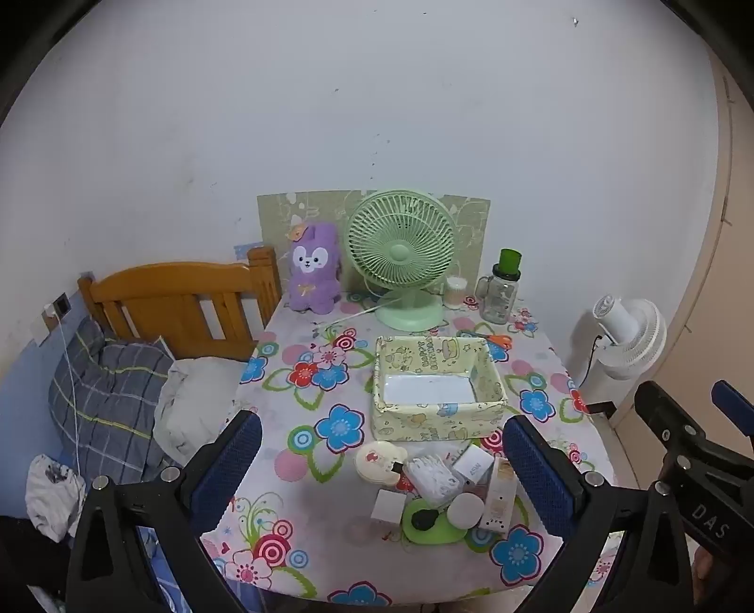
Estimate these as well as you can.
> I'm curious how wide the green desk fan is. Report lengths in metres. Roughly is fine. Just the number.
0.21
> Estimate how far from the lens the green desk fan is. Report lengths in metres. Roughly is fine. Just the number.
0.49
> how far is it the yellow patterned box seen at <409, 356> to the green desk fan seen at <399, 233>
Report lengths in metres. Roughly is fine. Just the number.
0.22
